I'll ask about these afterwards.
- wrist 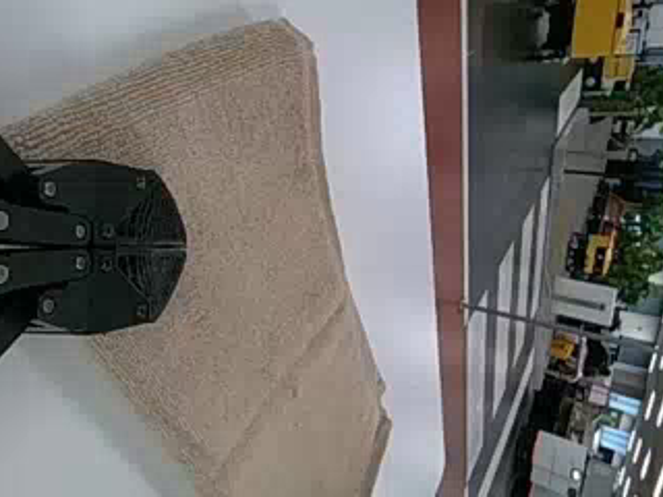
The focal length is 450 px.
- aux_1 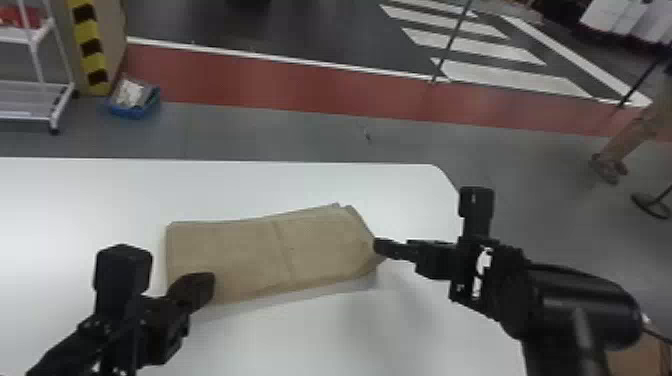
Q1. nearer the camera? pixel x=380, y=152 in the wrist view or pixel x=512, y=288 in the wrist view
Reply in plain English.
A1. Of pixel x=380, y=152 in the wrist view and pixel x=512, y=288 in the wrist view, the camera is closer to pixel x=380, y=152 in the wrist view.

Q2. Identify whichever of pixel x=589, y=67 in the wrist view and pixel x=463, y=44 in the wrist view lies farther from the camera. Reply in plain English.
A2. Looking at pixel x=589, y=67 in the wrist view and pixel x=463, y=44 in the wrist view, the one further back is pixel x=589, y=67 in the wrist view.

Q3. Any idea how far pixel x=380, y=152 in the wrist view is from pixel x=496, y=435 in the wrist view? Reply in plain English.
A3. The Euclidean distance from pixel x=380, y=152 in the wrist view to pixel x=496, y=435 in the wrist view measures 6.41 meters.

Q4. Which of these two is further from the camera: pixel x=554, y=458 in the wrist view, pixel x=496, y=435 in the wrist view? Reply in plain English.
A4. Checking pixel x=554, y=458 in the wrist view against pixel x=496, y=435 in the wrist view, the farther from the camera turns out to be pixel x=554, y=458 in the wrist view.

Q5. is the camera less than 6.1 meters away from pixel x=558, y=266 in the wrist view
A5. No.

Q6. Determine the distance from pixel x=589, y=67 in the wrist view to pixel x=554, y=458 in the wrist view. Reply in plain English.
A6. The direct distance between pixel x=589, y=67 in the wrist view and pixel x=554, y=458 in the wrist view works out to 6.48 meters.

